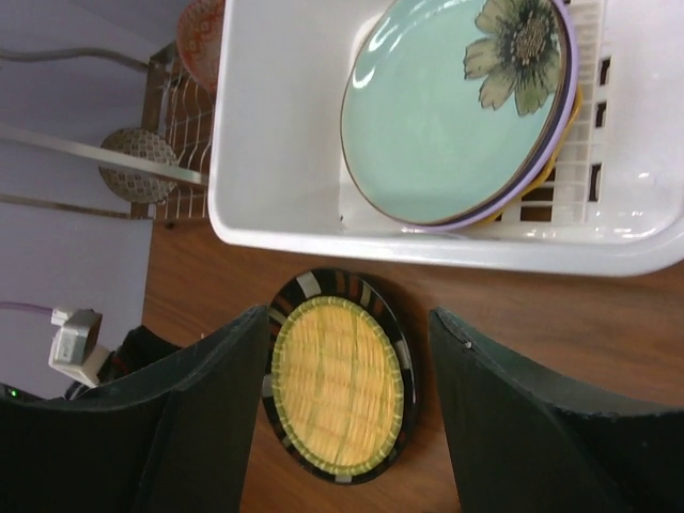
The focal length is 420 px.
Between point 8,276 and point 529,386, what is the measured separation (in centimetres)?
82.4

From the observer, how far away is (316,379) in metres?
0.46

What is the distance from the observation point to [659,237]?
0.541 feet

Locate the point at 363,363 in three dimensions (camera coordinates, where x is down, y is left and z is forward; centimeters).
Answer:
(9.9, -1.3, 41.6)

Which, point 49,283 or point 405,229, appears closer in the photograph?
point 405,229

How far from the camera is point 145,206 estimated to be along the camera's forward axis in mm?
701

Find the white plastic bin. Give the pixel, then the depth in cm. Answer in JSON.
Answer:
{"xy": [278, 107], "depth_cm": 40.2}

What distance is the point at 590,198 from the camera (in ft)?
1.01

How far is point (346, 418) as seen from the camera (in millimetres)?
427

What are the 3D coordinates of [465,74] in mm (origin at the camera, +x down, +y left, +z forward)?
(-148, -90, 328)

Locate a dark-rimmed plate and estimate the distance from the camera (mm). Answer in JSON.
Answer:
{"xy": [337, 373], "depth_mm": 441}

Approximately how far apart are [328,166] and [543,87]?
0.762ft

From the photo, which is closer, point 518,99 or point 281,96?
point 518,99

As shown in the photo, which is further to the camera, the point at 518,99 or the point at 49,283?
the point at 49,283

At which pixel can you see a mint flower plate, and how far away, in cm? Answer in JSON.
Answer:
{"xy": [450, 117], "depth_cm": 33.7}

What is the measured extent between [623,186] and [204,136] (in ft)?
1.78

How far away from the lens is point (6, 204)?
64.5 cm

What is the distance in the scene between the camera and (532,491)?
6.7cm

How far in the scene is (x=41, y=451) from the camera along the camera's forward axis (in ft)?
0.15

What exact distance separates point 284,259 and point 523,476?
49.6cm
